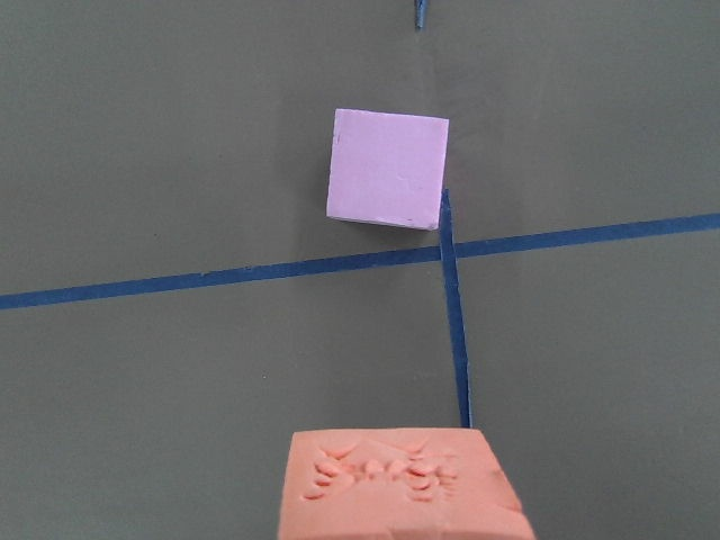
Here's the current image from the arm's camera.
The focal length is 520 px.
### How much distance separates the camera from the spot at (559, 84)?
About 0.343 metres.

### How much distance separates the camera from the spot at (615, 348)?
About 0.352 metres.

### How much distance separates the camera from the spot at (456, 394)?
About 0.360 metres.

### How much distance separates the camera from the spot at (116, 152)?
About 0.363 metres.

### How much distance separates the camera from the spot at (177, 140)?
About 0.360 metres.

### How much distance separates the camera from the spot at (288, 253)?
About 0.361 metres.

